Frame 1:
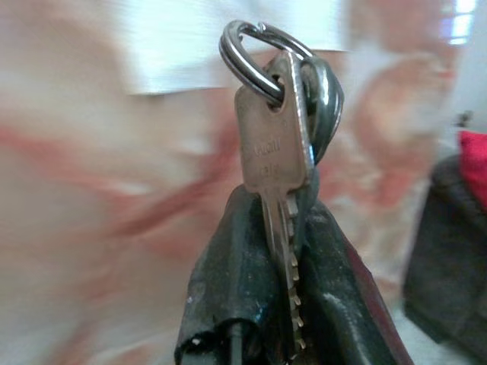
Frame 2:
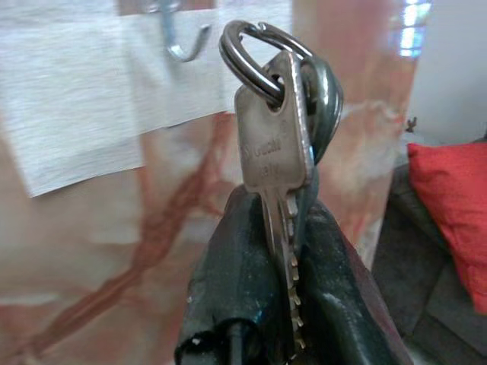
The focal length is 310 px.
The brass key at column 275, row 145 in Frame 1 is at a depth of 6.6 centimeters.
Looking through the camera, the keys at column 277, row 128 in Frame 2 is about 6.7 centimeters away.
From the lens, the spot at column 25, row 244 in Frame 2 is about 9.0 centimeters away.
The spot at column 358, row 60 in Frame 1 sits 16.3 centimeters from the camera.
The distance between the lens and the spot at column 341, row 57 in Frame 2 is 14.4 centimeters.
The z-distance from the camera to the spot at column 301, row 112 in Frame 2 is 6.1 centimeters.
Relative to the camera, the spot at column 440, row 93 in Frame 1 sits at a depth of 20.5 centimeters.
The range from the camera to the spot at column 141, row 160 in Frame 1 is 10.6 centimeters.
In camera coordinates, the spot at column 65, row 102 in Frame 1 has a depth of 8.5 centimeters.
